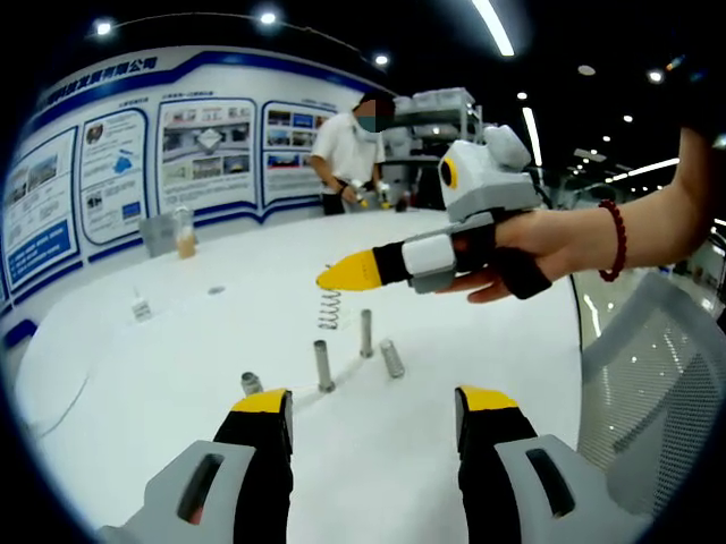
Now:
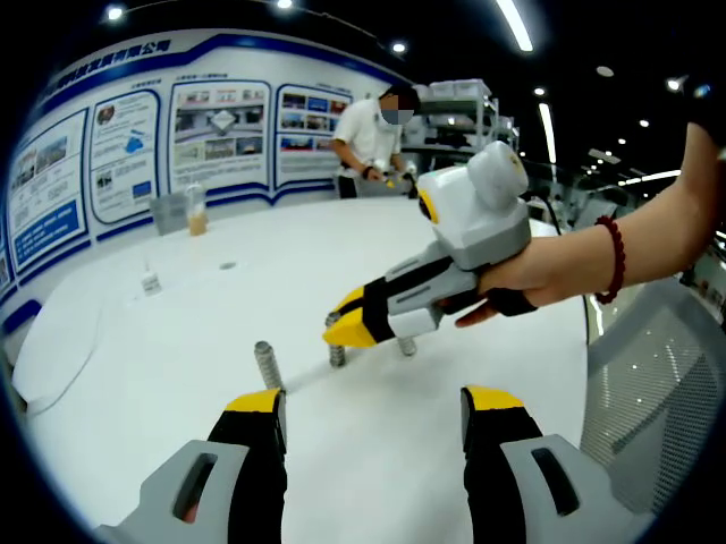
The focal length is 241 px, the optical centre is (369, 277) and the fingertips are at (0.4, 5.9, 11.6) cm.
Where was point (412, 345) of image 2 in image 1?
[400, 367]
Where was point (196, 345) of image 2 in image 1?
[187, 373]
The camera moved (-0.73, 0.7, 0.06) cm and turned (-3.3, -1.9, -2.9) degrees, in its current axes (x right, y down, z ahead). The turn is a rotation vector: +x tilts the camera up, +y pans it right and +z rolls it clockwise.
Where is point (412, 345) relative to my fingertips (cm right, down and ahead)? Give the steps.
Same point in image 1: (400, 367)
Lens distortion: small
With the camera's turn undone = (400, 367) rotated by (3.3, 1.9, 2.9) degrees = (403, 353)
Shift in x = 403 - 412 = -9 px, too small to triangulate
Depth: about 24.6 cm
Right of the camera: about 4.7 cm
Down from the camera: about 7.2 cm
From the fingertips = (right, down, depth) - fingertips = (4.7, 7.2, 24.6) - (0.4, 5.9, 11.6) = (4.3, 1.3, 13.0) cm
Would closing now pinch that exact spot? no
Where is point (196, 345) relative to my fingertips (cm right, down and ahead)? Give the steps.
Same point in image 1: (187, 373)
Lens distortion: too large to triangulate
Depth: about 22.5 cm
Right of the camera: about -20.5 cm
Down from the camera: about 8.0 cm
From the fingertips = (right, down, depth) - fingertips = (-20.5, 8.0, 22.5) - (0.4, 5.9, 11.6) = (-20.9, 2.1, 10.9) cm
Would closing now pinch that exact spot? no
